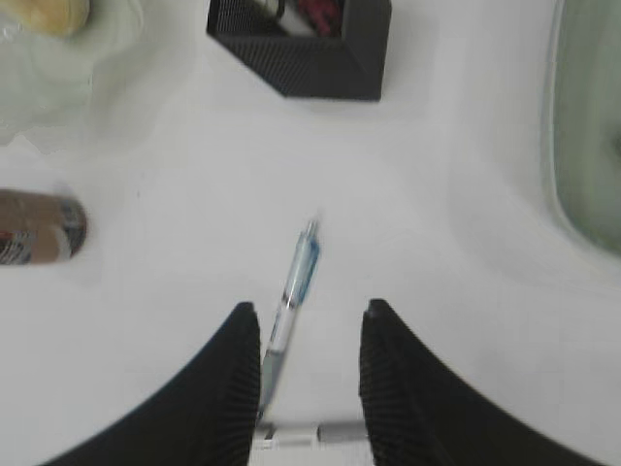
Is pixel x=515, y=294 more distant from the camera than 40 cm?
Nope

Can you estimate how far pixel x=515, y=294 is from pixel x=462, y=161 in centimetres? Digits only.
8.7

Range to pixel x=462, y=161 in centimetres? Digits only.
30.0

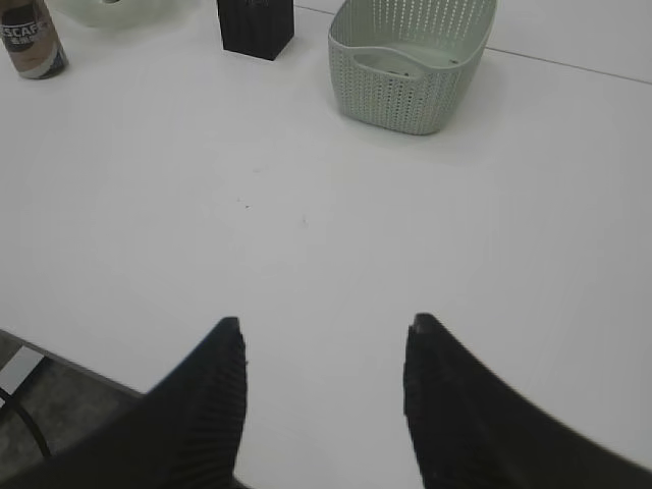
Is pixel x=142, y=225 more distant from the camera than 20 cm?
Yep

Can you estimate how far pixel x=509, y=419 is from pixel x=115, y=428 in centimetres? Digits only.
5.8

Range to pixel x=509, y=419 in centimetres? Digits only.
7.5

